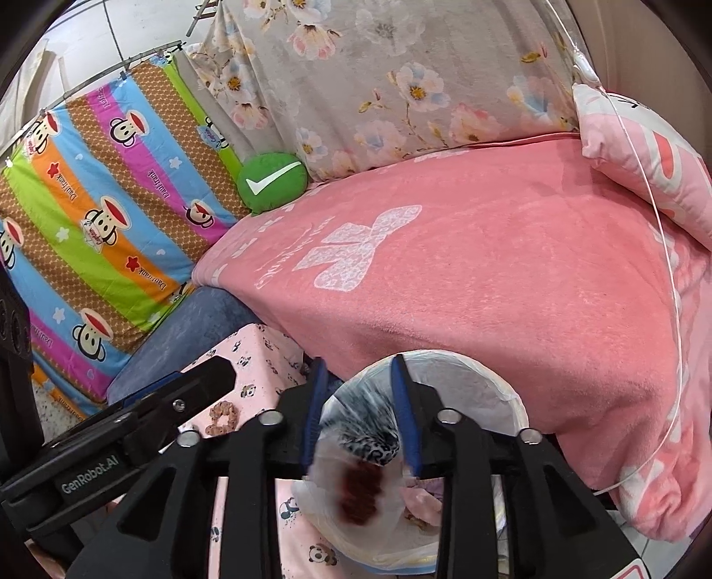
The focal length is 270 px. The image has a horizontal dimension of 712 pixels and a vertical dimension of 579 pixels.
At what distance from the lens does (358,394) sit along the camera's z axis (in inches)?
13.18

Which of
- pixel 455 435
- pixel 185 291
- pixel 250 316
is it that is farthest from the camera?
pixel 185 291

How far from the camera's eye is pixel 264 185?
46.04 inches

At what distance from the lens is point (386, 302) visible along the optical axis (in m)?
0.38

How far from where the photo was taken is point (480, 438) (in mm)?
69

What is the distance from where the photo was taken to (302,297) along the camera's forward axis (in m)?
0.50

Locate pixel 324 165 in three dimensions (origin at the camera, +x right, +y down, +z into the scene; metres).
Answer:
(-0.149, -0.594, 1.118)

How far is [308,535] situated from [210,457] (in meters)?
0.25

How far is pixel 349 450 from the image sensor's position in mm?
319

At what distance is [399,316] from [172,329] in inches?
36.63

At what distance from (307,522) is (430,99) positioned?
38.55 inches

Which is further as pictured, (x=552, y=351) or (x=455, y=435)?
(x=552, y=351)

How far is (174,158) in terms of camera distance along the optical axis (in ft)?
2.98

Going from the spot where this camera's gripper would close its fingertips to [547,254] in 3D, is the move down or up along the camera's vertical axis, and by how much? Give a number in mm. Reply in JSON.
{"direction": "up", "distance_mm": 96}

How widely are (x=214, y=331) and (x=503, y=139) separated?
1091mm

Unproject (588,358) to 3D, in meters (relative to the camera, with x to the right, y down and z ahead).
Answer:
(0.223, 0.057, 0.193)

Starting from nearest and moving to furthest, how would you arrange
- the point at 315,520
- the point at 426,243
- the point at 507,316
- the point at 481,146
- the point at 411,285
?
the point at 315,520
the point at 507,316
the point at 411,285
the point at 426,243
the point at 481,146

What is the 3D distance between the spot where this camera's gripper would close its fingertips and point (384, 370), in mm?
220

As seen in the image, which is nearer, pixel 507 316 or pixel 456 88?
pixel 507 316

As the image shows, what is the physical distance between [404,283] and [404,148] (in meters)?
0.70

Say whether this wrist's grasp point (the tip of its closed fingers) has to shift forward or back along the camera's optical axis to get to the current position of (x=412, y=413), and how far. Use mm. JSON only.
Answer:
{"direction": "back", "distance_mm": 42}

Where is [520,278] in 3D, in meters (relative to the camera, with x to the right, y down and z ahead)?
(0.201, -0.027, 0.298)

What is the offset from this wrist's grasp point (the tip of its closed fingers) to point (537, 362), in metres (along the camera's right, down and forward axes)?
(0.180, 0.027, 0.101)

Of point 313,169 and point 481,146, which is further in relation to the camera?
point 313,169

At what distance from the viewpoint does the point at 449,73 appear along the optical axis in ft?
1.78

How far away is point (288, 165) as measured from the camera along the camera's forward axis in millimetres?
1175

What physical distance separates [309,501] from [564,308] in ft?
1.11
